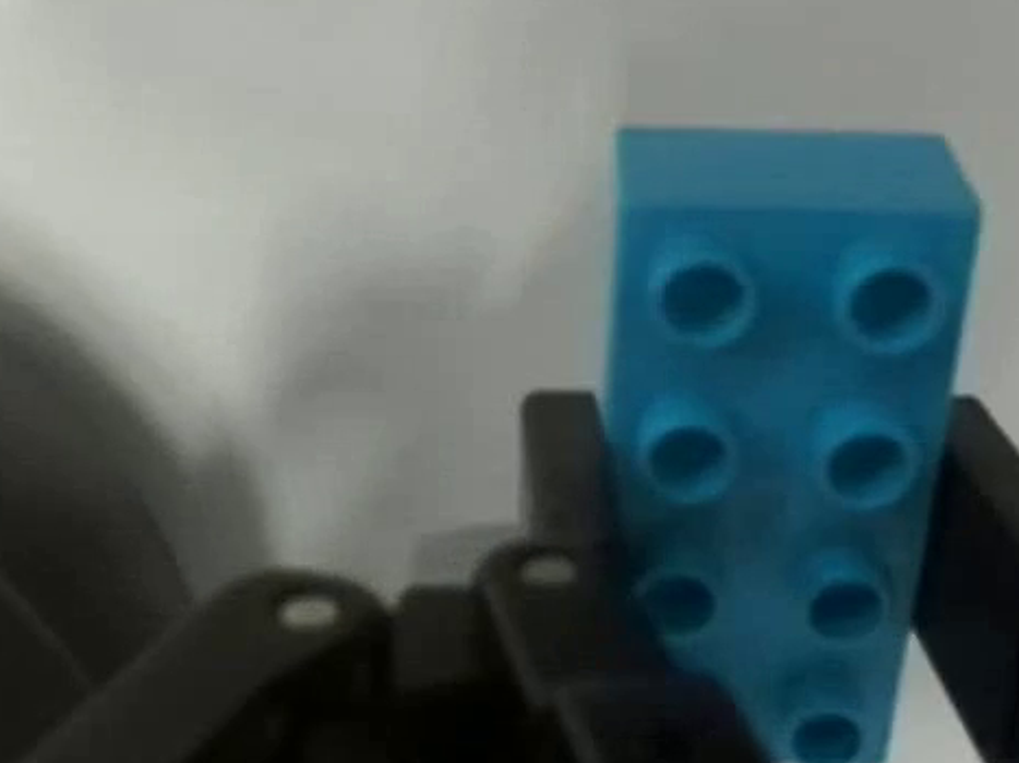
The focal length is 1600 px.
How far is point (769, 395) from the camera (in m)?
0.15
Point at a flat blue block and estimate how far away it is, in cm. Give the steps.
Pixel: (795, 367)
Edge pixels: (603, 436), (939, 458)
Apparent size = sqrt((939 - 603)^2 + (458 - 436)^2) = 337 px
Actual size: about 3.2 cm
Depth = focal length * actual size / apparent size = 1600 * 3.2 / 337 = 15.2 cm
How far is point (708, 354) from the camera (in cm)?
14.9
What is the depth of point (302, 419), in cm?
21.9
